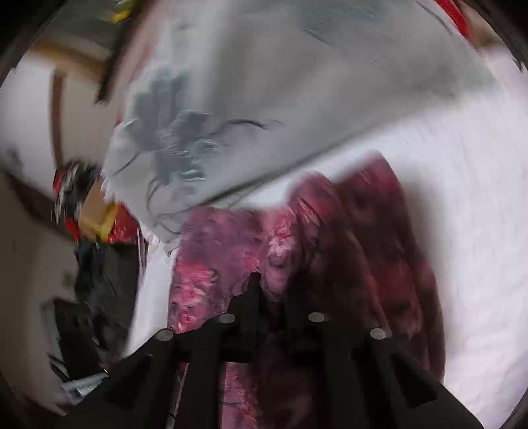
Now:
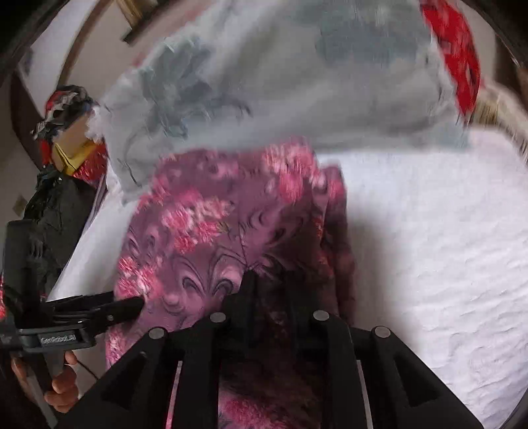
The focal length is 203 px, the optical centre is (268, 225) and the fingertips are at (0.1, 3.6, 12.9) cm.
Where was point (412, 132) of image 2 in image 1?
[437, 87]
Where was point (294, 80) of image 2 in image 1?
[293, 74]
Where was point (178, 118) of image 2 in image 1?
[187, 160]
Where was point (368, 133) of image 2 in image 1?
[396, 101]
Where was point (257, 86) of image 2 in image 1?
[256, 97]
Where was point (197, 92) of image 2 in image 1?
[195, 127]
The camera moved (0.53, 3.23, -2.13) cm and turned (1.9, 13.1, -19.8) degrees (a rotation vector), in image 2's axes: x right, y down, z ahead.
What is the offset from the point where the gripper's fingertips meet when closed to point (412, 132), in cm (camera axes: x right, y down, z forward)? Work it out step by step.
In image 1: (437, 87)
Lens distortion: large, but it mostly cancels out here
Corrected for the turn = (437, 87) rotated by (-1.9, -13.1, 19.8) degrees = (396, 164)
Shift in y = 164 − 132 = 32 px
Pixels from centre = 164 − 225 = -61 px
Depth = (focal length × move down − pixels from centre × move ahead) / shift = (203 × 3.23 − (-61) × (-2.13)) / 32 = (655.69 − 129.93) / 32 = 525.76 / 32 = 16.4 cm
Right of the camera ≈ 15.8 cm
Down from the camera ≈ -10.2 cm
From the fingertips = (right, down, depth) − fingertips = (15.8, -10.2, 16.4) − (0.1, 3.6, 12.9) = (15.7, -13.8, 3.5) cm
Would the fingertips close on that exact spot? no
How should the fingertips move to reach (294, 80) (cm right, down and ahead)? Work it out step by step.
In image 1: (293, 74)
Lens distortion: too large to triangulate
Depth by eye ≈ 16.5 cm
Right of the camera ≈ 2.6 cm
Down from the camera ≈ -14.5 cm
From the fingertips = (right, down, depth) − fingertips = (2.6, -14.5, 16.5) − (0.1, 3.6, 12.9) = (2.5, -18.1, 3.6) cm
Would the fingertips close on that exact spot? no
